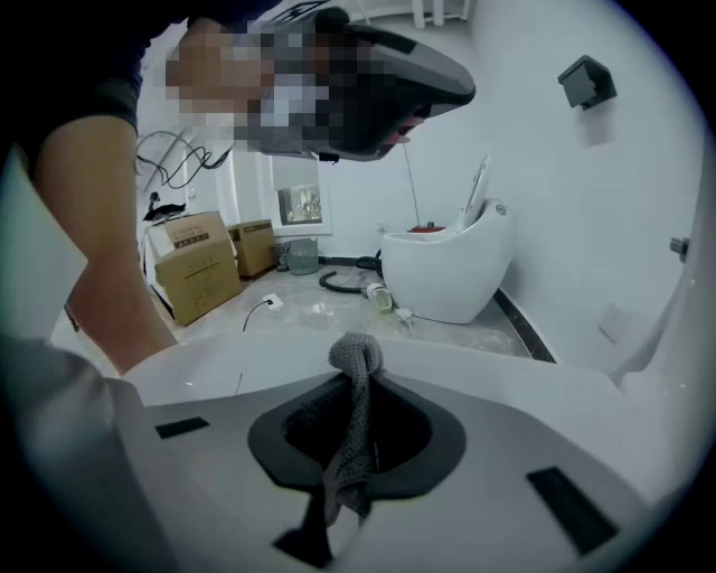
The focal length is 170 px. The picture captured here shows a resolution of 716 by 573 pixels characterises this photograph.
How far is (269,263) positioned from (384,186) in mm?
1505

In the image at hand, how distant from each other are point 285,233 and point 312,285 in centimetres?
104.6

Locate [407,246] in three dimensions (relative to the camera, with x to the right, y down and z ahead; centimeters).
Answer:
(21.9, -19.7, 78.5)

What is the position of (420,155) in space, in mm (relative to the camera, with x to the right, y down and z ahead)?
(520, -1190, 1251)

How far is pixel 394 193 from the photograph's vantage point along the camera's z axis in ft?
4.76

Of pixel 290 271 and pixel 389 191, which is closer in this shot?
pixel 389 191

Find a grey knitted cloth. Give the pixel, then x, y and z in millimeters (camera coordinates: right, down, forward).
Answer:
[355,357], at (-4, 42, 99)

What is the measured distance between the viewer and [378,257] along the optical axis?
1.54 m

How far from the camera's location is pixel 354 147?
0.410 feet

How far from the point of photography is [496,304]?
39.52 inches

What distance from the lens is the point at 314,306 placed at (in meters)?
1.11

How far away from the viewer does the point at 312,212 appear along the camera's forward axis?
74.72 inches

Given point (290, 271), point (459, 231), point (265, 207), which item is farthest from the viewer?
point (265, 207)

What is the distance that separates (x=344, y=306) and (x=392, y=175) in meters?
1.26

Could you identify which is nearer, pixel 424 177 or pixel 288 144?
pixel 288 144

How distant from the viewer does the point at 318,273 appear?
1686mm

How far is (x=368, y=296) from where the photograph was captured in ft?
3.67

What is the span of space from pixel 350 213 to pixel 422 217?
0.71 meters
